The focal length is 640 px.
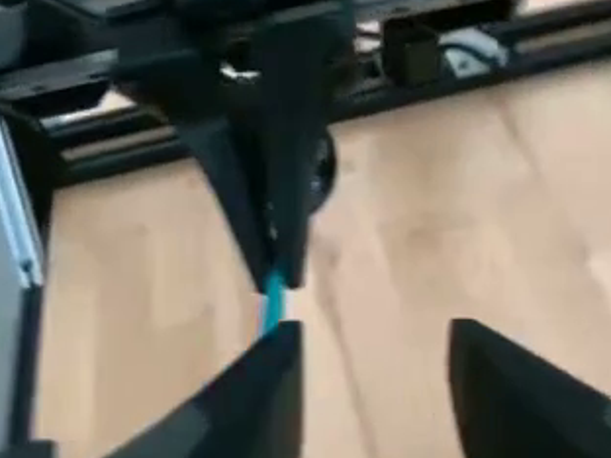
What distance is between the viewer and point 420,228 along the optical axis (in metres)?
0.508

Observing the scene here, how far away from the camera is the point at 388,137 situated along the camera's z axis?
576 millimetres

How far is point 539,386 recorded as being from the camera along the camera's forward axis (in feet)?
0.252

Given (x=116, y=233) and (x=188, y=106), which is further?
(x=116, y=233)

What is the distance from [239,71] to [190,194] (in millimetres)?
381

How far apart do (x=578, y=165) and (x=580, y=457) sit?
508mm

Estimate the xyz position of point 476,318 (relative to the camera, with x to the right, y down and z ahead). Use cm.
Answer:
(12.2, 6.4, 44.9)

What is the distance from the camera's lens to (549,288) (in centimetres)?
45.6

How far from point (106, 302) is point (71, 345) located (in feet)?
0.140

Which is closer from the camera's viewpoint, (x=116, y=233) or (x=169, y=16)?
(x=169, y=16)

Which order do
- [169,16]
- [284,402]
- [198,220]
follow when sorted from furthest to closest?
1. [198,220]
2. [169,16]
3. [284,402]

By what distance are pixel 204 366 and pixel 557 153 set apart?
1.113ft

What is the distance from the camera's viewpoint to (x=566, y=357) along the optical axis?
0.421 meters

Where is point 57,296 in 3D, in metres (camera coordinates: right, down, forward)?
(-0.203, 0.055, 0.519)

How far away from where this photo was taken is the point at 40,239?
1.795 feet

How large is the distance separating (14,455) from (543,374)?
43.5cm

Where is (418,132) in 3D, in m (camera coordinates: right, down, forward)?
(0.102, -0.088, 0.576)

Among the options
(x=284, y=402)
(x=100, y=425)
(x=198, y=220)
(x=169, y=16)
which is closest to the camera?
(x=284, y=402)

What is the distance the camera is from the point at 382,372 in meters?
0.433

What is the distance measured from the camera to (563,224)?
0.489 m

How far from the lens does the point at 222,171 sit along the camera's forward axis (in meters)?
0.193

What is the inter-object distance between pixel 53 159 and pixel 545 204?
436 mm

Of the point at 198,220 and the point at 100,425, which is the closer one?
the point at 100,425
